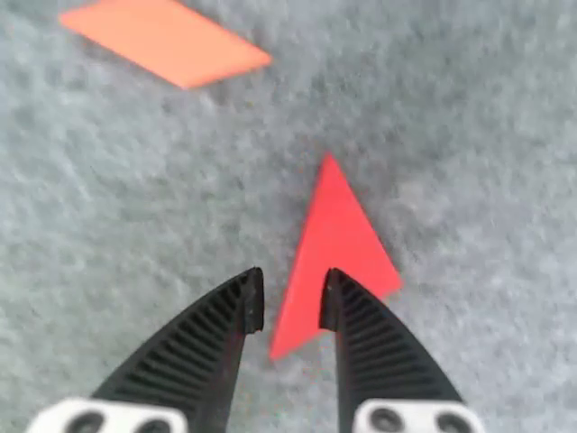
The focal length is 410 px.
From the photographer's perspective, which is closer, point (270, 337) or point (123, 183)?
point (123, 183)

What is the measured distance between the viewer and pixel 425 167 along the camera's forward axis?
17.6 cm

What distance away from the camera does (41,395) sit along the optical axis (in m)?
0.186

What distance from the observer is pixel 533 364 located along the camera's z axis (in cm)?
20.9

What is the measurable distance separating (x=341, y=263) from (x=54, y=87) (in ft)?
0.438

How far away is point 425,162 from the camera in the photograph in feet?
0.578

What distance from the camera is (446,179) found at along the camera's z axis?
0.179 metres

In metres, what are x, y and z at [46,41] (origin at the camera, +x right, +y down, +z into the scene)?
(-0.092, -0.064, 0.149)

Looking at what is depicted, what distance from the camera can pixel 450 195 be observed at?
0.594ft

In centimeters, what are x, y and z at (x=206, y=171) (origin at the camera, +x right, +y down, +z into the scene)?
(-3.7, -1.9, 16.7)

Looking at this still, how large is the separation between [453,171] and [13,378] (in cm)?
21.7

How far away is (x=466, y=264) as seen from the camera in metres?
0.191

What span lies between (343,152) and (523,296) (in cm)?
11.5

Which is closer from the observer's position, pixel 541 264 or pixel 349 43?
pixel 349 43

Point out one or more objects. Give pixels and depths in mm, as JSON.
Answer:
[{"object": "red triangle", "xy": [338, 234], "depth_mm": 176}, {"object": "orange parallelogram", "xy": [163, 41], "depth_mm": 144}]

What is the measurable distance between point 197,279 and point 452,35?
0.146 m

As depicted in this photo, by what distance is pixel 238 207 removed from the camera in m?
0.173
